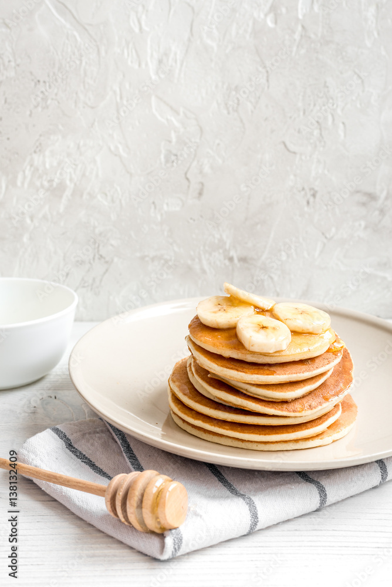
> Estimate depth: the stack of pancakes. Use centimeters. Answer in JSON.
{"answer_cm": 42}
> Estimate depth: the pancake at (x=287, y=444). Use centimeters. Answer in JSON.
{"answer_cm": 43}
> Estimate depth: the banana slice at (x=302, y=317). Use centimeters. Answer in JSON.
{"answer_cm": 45}
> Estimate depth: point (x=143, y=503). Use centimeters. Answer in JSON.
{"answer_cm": 38}
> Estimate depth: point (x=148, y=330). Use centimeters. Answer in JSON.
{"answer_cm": 57}
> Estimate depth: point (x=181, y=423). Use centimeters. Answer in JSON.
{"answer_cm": 45}
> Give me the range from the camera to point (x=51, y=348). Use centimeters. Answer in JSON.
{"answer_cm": 54}
